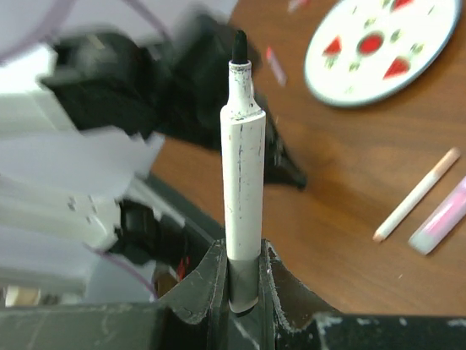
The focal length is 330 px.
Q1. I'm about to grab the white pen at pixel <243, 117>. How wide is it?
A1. 1.2 centimetres.

